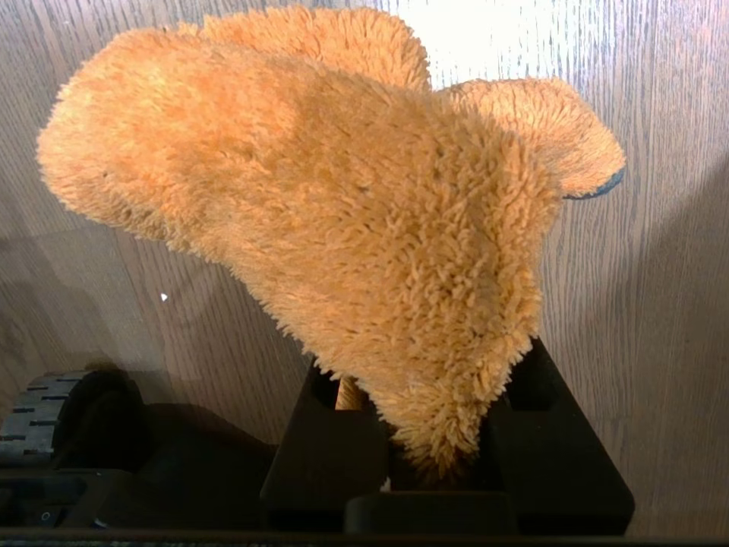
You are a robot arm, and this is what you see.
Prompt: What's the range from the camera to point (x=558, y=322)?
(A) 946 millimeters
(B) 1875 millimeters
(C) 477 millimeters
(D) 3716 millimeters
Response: C

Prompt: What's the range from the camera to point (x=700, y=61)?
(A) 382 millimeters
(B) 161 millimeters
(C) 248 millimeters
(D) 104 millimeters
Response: A

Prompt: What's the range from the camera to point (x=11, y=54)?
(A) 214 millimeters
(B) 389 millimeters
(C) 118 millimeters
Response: B

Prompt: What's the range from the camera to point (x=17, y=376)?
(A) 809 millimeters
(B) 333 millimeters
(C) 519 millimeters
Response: C

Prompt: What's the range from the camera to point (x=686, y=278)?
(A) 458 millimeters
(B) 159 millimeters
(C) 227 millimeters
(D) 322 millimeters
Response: A

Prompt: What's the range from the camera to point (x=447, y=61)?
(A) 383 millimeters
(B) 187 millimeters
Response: A

